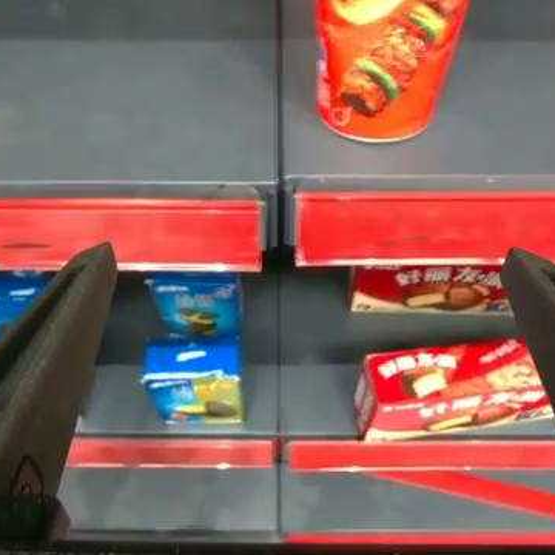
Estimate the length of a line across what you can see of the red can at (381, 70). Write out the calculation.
True size ≈ 5.8 cm
Edge pixels: (319, 70), (446, 70)
Apparent size = 446 - 319 = 127 px
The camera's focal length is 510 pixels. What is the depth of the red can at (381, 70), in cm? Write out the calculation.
Depth = focal length × true size / apparent size = 510 × 5.8 / 127 = 23.3 cm
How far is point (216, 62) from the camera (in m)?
0.320
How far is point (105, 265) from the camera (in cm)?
11.4
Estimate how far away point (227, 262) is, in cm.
27.0
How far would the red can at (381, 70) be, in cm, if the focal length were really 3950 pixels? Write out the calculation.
Depth = focal length × true size / apparent size = 3950 × 5.8 / 127 = 180.4 cm
